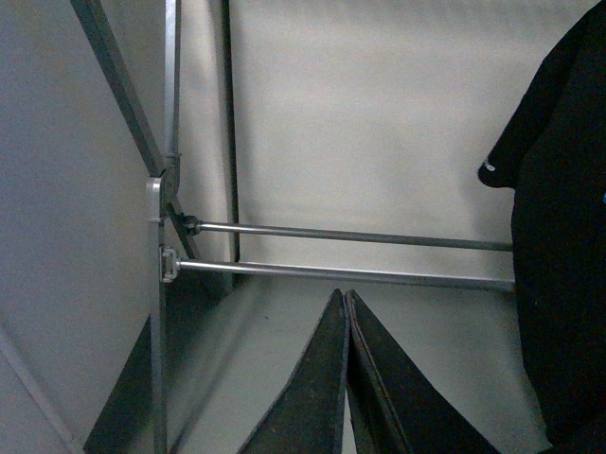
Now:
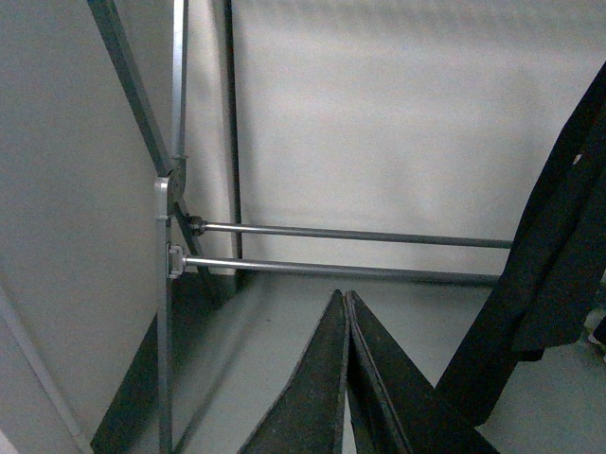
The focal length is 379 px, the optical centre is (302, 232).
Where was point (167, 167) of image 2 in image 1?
[159, 167]
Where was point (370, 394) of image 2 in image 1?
on the gripper
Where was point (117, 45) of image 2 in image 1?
[104, 40]
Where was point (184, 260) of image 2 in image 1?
[178, 264]
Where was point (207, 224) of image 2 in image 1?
[203, 224]
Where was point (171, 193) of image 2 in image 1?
[164, 193]
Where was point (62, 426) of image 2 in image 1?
[54, 434]
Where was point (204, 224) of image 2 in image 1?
[200, 224]
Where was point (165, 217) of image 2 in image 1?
[157, 219]
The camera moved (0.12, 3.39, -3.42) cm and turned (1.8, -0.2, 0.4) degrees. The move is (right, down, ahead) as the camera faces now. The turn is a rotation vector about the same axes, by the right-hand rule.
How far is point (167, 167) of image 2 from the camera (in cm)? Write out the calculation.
Same point in image 1: (159, 167)
Lens distortion: small
With the camera's turn undone = (159, 167) rotated by (-1.8, 0.2, -0.4) degrees = (161, 180)
Parallax in y = 180 - 167 = 13 px
Pixels from centre = 180 - 232 = -52 px
Depth = (focal length × move down - pixels from centre × move ahead) / parallax = (379 × 3.39 - (-52) × (-3.42)) / 13 = (1284.81 - 177.84) / 13 = 1106.97 / 13 = 85.2 cm
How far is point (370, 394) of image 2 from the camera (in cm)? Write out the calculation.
Same point in image 1: it moves with the camera, so can't triangulate
Estimated depth ≈ 7.3 cm
